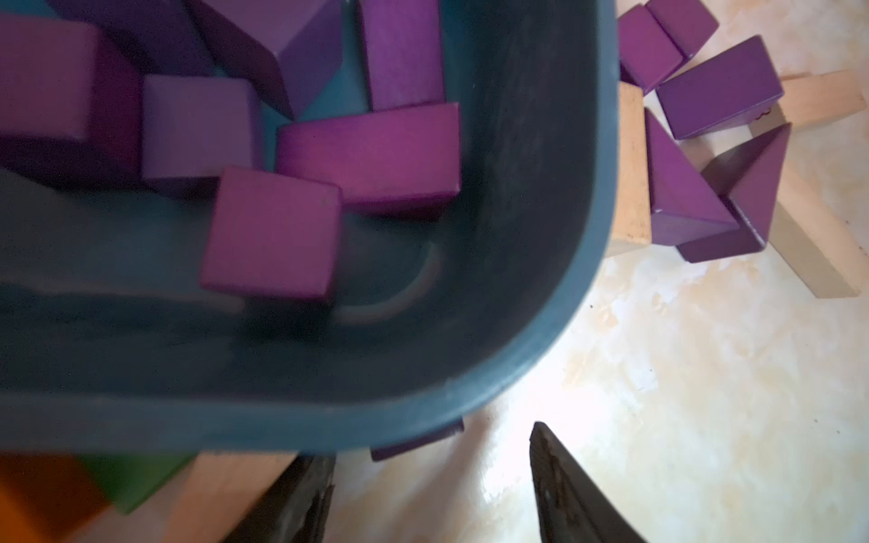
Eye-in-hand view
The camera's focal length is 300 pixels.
(1) Would shifting the purple brick located at column 716, row 97 a little to the right in the picture bring it closer to the purple cube located at column 276, row 223 there?
Solution: no
(2) In a horizontally flipped copy of this photo, is the purple cube located at column 276, row 223 to the left or right of the purple brick located at column 716, row 97?
Solution: right
